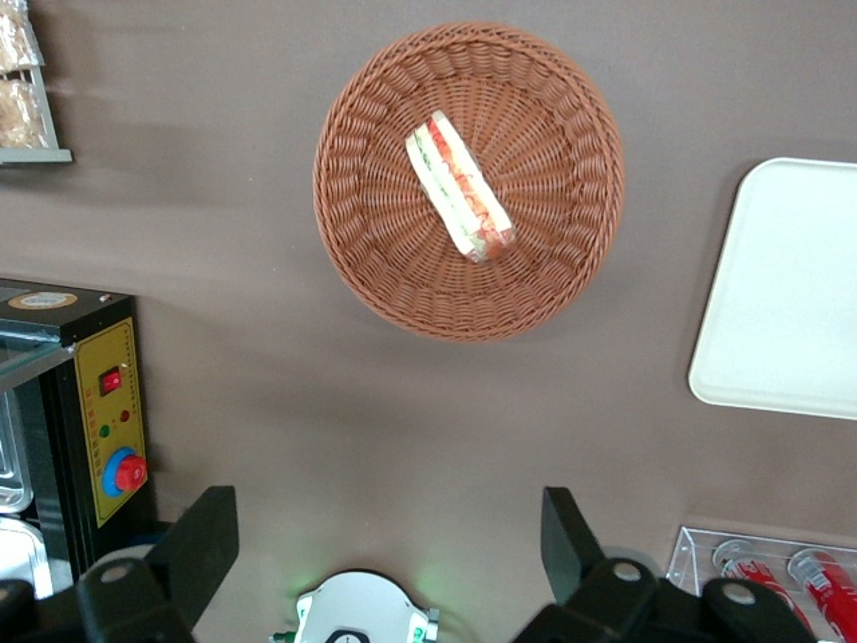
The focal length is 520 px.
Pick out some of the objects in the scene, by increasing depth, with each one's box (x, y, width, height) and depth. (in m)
1. wrapped food package: [406, 111, 110, 152], 0.432 m
2. brown wicker basket: [313, 23, 311, 319], 0.508 m
3. gray rack: [0, 67, 72, 99], 0.544 m
4. white rectangular tray: [688, 158, 169, 261], 0.559 m
5. black yellow machine: [0, 280, 158, 317], 0.566 m
6. red soda can: [787, 548, 70, 95], 0.615 m
7. red soda can: [712, 539, 101, 93], 0.634 m
8. clear plastic container: [667, 526, 190, 117], 0.664 m

